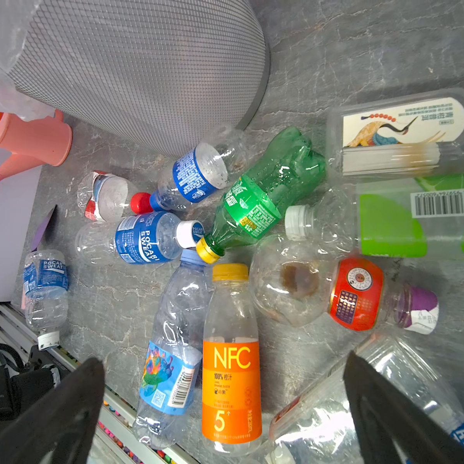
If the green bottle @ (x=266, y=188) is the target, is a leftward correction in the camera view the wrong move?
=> Yes.
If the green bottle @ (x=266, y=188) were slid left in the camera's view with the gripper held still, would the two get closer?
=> Yes.
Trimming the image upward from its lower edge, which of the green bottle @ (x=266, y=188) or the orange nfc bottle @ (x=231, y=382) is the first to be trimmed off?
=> The orange nfc bottle.
